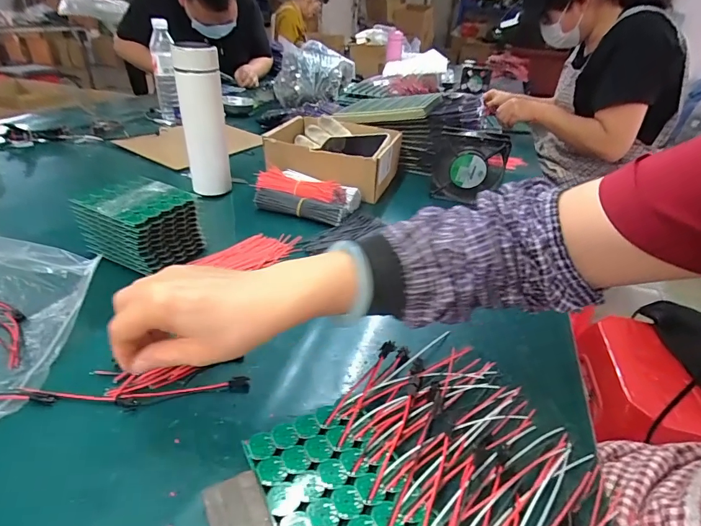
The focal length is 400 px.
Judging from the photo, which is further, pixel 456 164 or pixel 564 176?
pixel 564 176

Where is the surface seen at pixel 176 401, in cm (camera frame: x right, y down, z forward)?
(-14.8, 11.8, 33.7)

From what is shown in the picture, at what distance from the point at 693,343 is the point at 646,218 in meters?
0.699

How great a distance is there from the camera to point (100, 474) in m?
0.281

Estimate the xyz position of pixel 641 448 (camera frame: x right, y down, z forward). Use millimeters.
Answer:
(299, 191, 409)

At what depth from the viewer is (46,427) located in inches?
12.06

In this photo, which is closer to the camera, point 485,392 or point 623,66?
point 485,392

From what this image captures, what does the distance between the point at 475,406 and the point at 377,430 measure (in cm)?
8.9

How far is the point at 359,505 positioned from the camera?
0.266m

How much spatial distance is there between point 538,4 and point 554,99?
0.256 m

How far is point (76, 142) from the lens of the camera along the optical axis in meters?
0.917

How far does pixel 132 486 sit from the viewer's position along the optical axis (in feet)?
0.905

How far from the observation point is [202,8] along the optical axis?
5.332ft

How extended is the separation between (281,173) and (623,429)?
2.604ft

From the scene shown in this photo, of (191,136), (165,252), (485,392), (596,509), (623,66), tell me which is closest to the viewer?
(596,509)

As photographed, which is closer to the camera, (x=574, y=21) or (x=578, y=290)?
(x=578, y=290)

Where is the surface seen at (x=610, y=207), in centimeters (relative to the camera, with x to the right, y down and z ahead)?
(18.0, -3.9, 27.5)

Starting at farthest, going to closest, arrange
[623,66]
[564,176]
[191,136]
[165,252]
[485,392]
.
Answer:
[564,176]
[623,66]
[191,136]
[165,252]
[485,392]

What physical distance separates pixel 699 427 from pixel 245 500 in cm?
73.1

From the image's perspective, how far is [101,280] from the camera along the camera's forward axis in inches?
18.95

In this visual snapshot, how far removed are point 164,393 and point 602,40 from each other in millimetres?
1260

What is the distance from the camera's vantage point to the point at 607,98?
102.1cm

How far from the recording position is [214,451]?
0.996 ft
